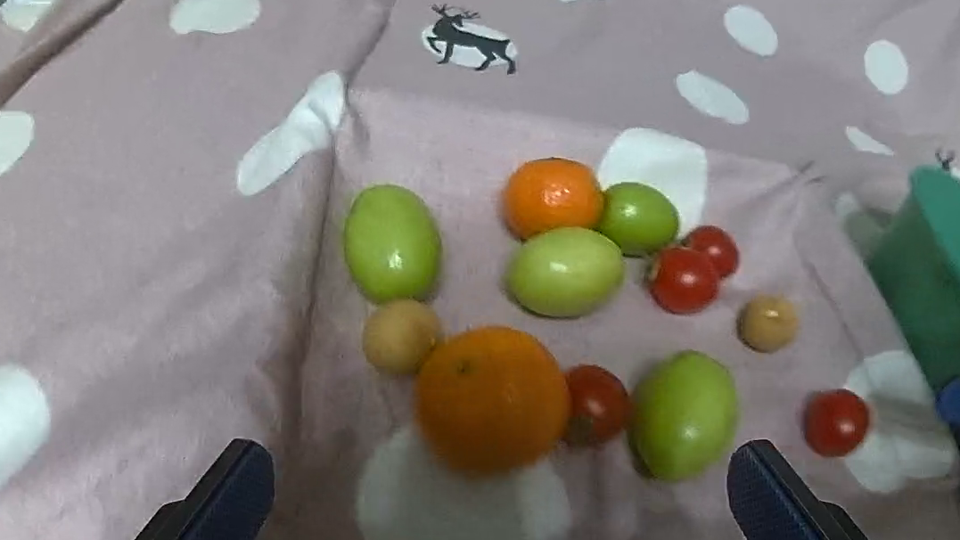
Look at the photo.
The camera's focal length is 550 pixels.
Q1. If the camera's view of one object were obstructed by the other after lining them up, which would be doing the obstructing, the smaller green fruit at pixel (638, 220) or the dark reindeer motif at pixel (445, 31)?
A1. the smaller green fruit

Q2. To bring the dark reindeer motif toward the smaller green fruit at pixel (638, 220), should the gripper drag it rightward in the image?
A2. yes

Q3. Were the two exactly the same model, which would appear tinier in this gripper's view, the dark reindeer motif or the large orange at pixel (495, 401)?
A3. the dark reindeer motif

